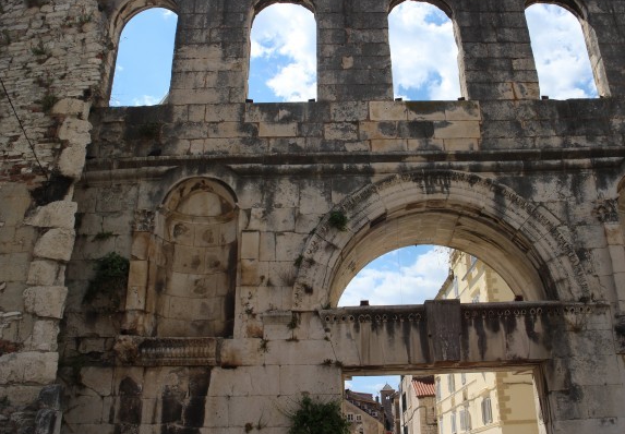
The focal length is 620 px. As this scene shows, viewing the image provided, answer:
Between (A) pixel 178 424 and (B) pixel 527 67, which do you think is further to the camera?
(B) pixel 527 67

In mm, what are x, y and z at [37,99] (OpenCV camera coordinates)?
(-4103, -1757, 9360)

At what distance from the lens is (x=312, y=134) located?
9450 millimetres

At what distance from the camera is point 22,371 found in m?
7.77

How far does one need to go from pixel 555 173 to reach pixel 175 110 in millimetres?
5942

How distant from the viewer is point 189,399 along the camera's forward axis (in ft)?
26.6

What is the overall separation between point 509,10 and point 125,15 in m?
6.63

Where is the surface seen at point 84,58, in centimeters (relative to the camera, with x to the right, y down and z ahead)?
(-349, -244, 955)

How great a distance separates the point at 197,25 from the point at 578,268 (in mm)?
7106

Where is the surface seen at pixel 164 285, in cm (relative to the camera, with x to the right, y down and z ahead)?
(-214, 98, 905)

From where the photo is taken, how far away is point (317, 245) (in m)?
8.69

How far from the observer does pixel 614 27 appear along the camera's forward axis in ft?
33.2

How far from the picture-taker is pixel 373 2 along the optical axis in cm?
1033

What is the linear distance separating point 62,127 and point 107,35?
2087mm

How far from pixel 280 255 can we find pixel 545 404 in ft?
13.7

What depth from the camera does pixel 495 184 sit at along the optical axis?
9007 mm

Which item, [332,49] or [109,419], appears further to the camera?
[332,49]

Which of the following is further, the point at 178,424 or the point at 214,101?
the point at 214,101

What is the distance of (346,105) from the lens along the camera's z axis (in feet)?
31.5

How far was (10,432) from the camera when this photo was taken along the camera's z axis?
7.24 meters

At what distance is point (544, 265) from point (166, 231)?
219 inches
